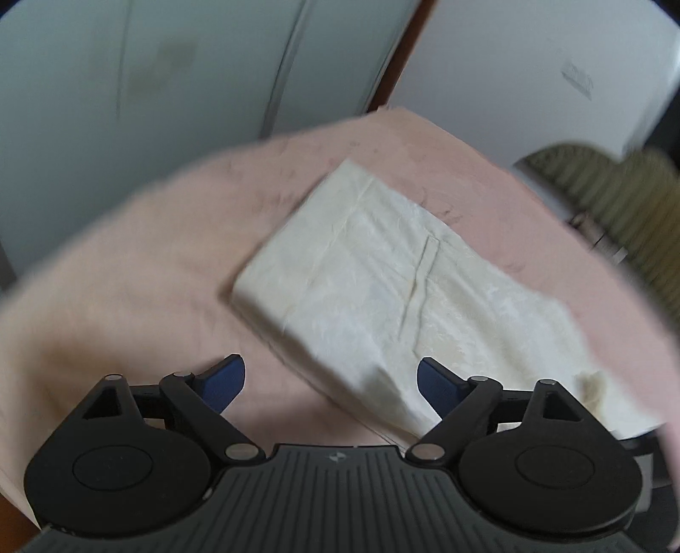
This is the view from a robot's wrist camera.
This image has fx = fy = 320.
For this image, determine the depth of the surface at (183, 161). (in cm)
64.9 cm
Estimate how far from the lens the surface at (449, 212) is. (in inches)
15.7 in
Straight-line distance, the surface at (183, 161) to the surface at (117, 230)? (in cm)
55.5 cm
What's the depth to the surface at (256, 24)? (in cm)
53.4 cm
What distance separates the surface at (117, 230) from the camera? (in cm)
19.9 cm
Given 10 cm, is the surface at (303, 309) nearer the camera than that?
no
